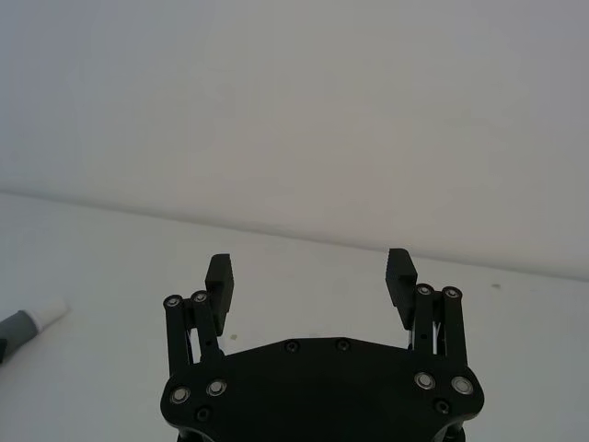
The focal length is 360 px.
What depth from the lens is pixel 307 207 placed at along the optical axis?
0.458 metres

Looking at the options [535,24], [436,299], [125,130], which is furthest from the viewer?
[125,130]

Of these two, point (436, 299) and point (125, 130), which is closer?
point (436, 299)

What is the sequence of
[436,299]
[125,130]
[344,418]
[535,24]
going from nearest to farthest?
[344,418], [436,299], [535,24], [125,130]

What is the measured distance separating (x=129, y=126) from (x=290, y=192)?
0.228 m

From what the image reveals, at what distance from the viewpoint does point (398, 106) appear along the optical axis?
15.28 inches

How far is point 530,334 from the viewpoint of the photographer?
1.127 ft

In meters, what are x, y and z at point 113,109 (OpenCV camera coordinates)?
(-0.235, -0.144, 0.462)

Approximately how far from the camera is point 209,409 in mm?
99

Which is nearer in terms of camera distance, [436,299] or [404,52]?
[436,299]

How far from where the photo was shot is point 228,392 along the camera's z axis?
0.103 m

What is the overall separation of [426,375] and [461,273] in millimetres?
344

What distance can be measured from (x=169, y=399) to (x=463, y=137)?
38.8 centimetres

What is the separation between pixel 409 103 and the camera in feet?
1.265

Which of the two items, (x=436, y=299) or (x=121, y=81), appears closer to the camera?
(x=436, y=299)

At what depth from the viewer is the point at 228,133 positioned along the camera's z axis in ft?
1.431

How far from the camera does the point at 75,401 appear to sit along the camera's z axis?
27.3 cm

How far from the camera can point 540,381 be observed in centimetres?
30.1

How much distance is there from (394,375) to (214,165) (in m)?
0.397

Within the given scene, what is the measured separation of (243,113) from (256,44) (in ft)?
0.248

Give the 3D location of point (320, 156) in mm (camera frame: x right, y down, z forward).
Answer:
(28, -76, 422)

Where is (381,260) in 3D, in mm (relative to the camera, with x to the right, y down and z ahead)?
(101, 47, 431)

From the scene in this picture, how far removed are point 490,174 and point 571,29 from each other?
14.9cm
